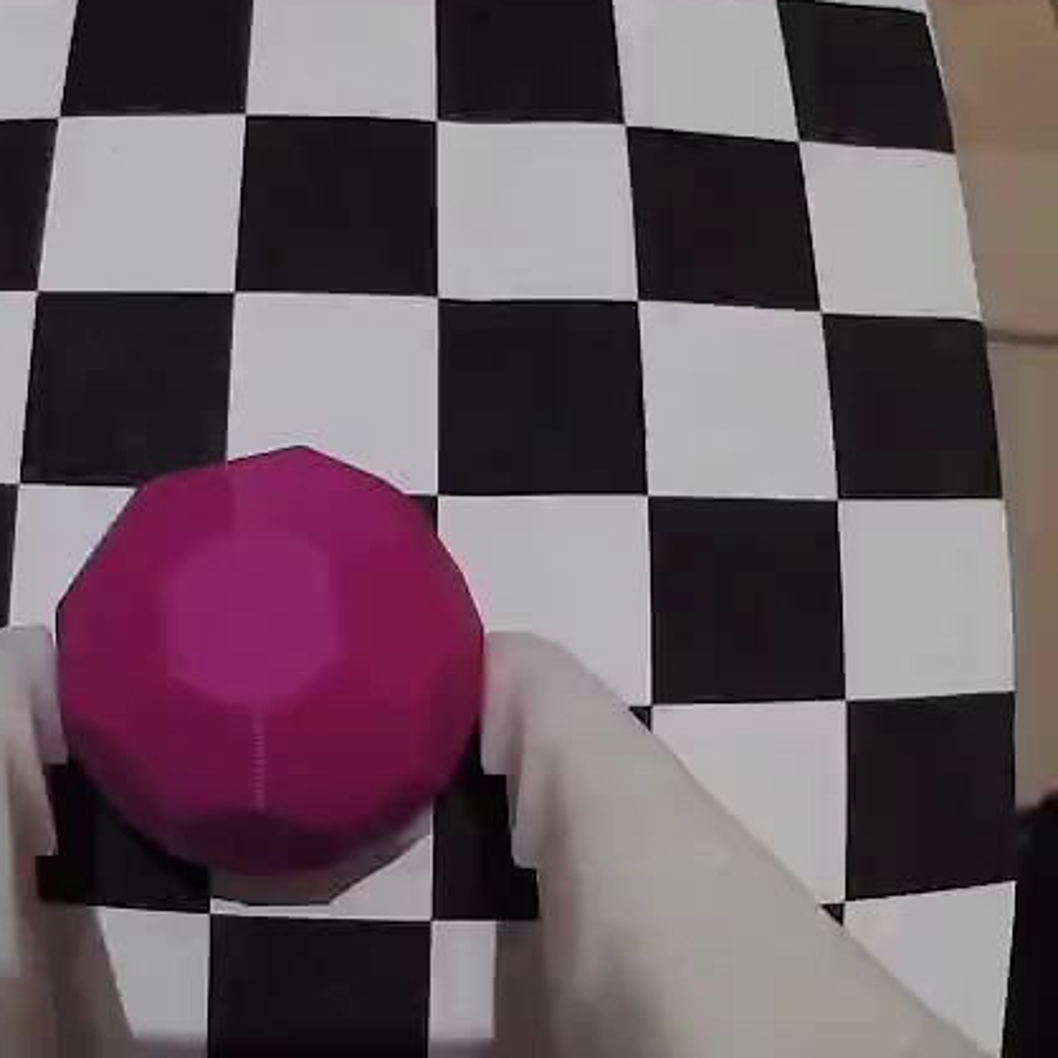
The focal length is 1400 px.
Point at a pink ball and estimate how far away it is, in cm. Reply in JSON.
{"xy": [274, 634], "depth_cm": 10.4}
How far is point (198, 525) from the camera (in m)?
0.110
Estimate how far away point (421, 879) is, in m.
0.122
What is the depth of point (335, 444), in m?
0.133
